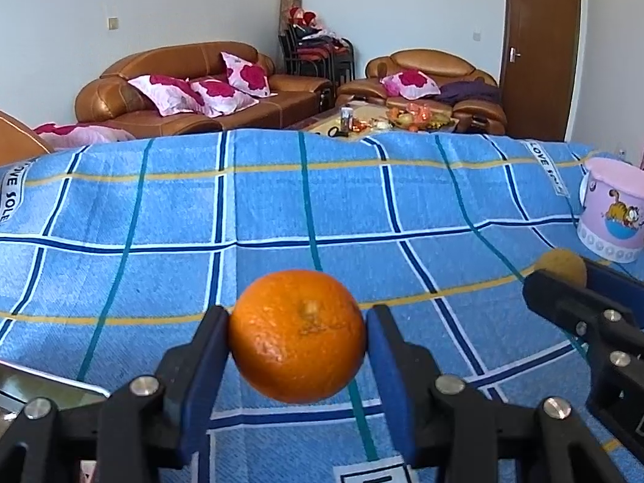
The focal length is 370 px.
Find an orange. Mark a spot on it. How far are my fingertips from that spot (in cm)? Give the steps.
Where the fingertips would meet: pixel (296, 317), depth: about 13.1 cm
Orange: pixel (296, 335), depth: about 10.3 cm
Forward = object depth - fingertip depth = 10.3 - 13.1 = -2.8 cm
Right of the fingertips: about 0.0 cm
Down from the fingertips: about -0.2 cm
Straight-line distance = sqrt(forward^2 + right^2 + down^2) = sqrt((-2.8)^2 + 0.0^2 + (-0.2)^2) = 2.8 cm
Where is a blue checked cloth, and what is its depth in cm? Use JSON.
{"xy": [103, 266], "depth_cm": 26.6}
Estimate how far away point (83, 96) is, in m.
2.022
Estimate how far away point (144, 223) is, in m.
0.303
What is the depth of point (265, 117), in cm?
243.1
